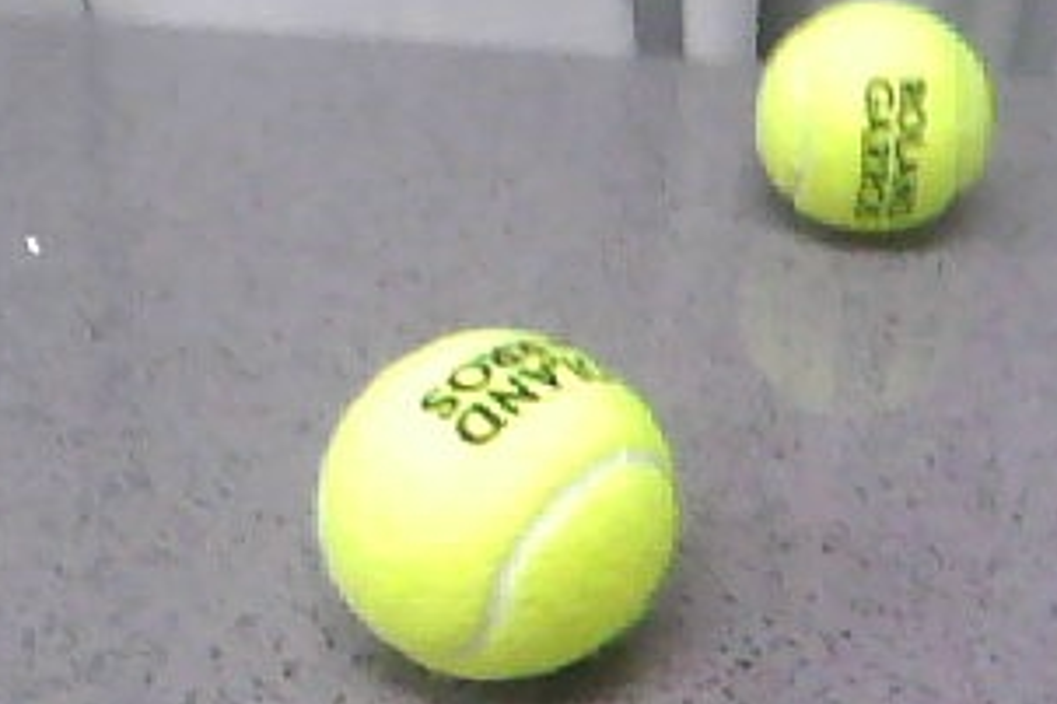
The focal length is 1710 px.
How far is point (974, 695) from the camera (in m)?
0.35
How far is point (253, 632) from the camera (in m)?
0.35
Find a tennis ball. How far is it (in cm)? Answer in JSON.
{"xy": [495, 502], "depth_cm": 30.5}
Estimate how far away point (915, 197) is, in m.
0.49
